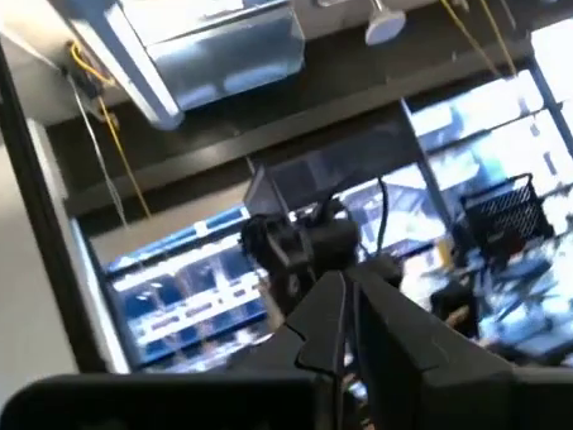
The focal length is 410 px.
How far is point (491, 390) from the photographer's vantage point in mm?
38

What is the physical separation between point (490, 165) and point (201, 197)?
8.110 feet

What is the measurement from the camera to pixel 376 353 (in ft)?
0.260

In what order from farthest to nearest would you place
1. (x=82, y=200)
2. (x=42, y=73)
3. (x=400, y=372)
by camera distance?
(x=82, y=200) → (x=42, y=73) → (x=400, y=372)

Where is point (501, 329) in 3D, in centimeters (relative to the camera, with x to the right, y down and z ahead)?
(183.1, 97.5, 334.4)

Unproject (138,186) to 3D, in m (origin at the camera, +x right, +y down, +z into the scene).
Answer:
(-1.144, -0.222, 3.283)

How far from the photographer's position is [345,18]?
131.90 inches

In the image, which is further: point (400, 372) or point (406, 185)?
point (406, 185)

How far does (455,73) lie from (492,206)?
5.364 ft

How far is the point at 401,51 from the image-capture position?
3479 mm

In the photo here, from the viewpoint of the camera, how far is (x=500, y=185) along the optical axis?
2379 millimetres

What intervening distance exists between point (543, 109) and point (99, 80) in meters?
3.689

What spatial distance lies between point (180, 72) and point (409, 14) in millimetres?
2054

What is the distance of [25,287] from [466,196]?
2.747 metres

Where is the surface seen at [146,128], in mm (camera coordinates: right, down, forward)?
(-1104, -687, 3336)

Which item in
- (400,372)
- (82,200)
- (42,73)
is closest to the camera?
(400,372)

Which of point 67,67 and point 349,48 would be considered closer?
point 67,67

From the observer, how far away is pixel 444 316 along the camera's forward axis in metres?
0.396

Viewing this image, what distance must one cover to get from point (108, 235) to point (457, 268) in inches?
101.91

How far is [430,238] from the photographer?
3.302m

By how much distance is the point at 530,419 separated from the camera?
0.113 feet

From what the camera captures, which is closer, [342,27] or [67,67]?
[67,67]

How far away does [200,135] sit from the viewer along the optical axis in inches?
131.55
